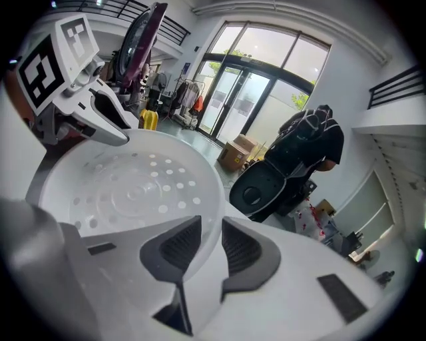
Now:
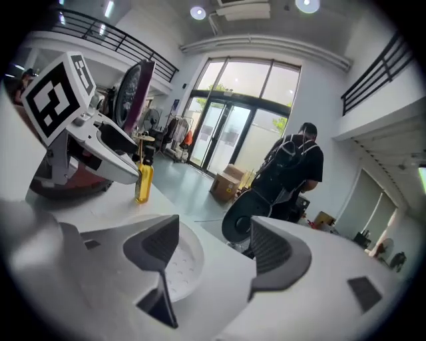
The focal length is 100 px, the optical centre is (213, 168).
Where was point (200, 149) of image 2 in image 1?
[210, 116]
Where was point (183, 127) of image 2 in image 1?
[193, 92]
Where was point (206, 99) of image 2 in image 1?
[220, 64]
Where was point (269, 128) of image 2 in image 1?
[288, 102]
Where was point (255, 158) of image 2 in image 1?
[268, 131]
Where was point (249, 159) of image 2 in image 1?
[262, 131]
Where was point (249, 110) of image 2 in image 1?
[268, 80]
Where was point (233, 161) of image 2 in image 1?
[245, 132]
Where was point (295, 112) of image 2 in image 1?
[317, 91]
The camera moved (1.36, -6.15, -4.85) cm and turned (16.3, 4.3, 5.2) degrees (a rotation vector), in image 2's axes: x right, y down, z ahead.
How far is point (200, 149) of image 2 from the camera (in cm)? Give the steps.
In image 1: (210, 116)
Lens distortion: small
Corrected for the turn = (210, 116) rotated by (-16.3, -4.3, -5.2) degrees = (200, 149)
Disparity in x = 200 - 200 = 0 px, too small to triangulate
Estimated depth ≈ 335.6 cm
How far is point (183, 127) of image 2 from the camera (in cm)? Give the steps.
In image 1: (193, 92)
Lens distortion: too large to triangulate
Estimated depth ≈ 311.7 cm
